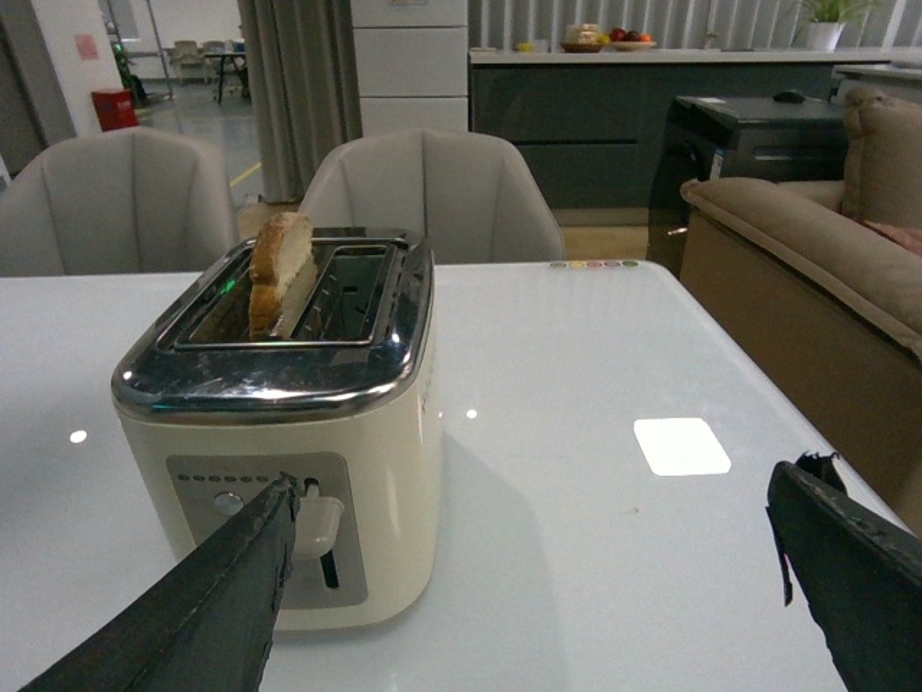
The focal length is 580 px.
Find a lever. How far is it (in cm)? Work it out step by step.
Position in the image: (317, 522)
Opposite edges: (312, 559), (323, 496)
Apparent span = √((323 - 312)² + (559 - 496)²) = 64 px
True span ≈ 2.8 cm
Distance from the camera = focal length × true span / apparent span = 580 × 2.8 / 64 = 25.4 cm
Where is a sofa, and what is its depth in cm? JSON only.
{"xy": [808, 261], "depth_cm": 118.2}
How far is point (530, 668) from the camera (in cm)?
33.8
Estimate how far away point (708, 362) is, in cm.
63.2
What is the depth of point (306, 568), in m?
0.287
